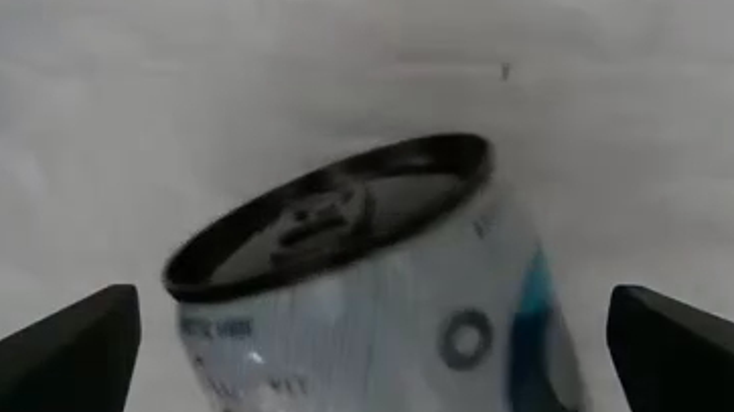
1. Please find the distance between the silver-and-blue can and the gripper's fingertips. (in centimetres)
Roughly 3.0cm
